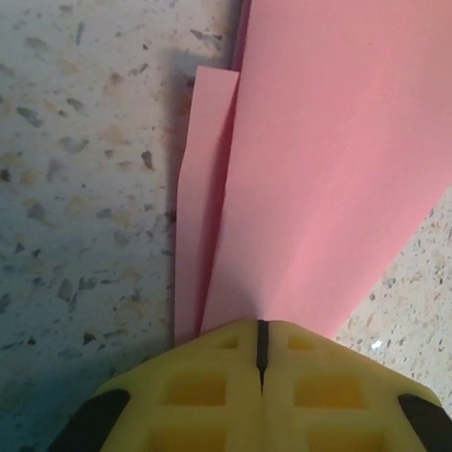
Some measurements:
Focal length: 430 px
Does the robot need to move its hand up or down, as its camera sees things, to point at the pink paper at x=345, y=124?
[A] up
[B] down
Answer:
[A] up
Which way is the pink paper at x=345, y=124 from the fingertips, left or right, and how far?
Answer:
Right: 2.0 cm.
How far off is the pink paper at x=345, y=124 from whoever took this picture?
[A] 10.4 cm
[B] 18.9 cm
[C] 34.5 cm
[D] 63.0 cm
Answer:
[A] 10.4 cm
